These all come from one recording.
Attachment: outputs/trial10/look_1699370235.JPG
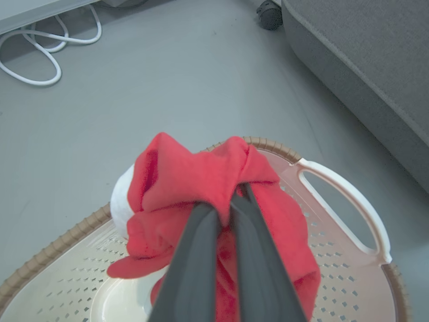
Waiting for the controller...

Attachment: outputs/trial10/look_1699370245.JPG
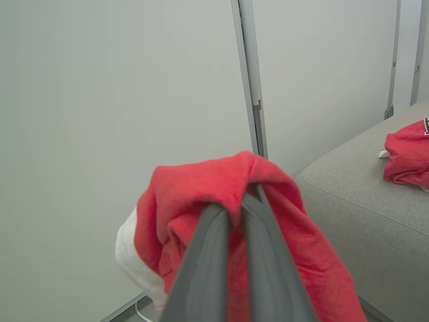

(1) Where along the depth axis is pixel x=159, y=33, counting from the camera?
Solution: About 52.2 centimetres.
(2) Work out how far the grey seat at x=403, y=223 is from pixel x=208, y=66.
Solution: They're about 57.9 centimetres apart.
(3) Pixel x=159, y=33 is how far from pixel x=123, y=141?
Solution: 27.4 centimetres
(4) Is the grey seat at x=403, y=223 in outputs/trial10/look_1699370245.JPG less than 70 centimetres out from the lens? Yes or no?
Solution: Yes
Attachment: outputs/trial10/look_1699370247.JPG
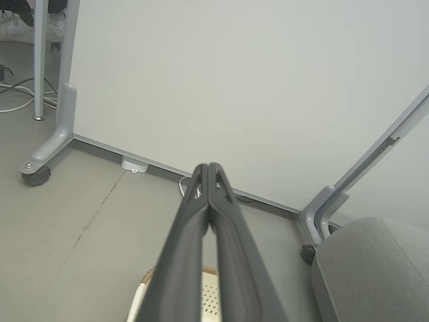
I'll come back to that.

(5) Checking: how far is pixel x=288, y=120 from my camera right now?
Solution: That's 68.4 centimetres.
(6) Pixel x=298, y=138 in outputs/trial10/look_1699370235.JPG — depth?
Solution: 39.2 centimetres or so.
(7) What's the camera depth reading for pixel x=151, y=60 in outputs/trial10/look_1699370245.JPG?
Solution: Its depth is about 52.9 centimetres.
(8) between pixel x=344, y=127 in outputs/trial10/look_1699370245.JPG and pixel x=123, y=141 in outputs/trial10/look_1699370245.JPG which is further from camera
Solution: Pixel x=344, y=127 in outputs/trial10/look_1699370245.JPG sits farther back.
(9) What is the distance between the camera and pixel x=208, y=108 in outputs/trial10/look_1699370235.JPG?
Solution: Approximately 40.2 centimetres.
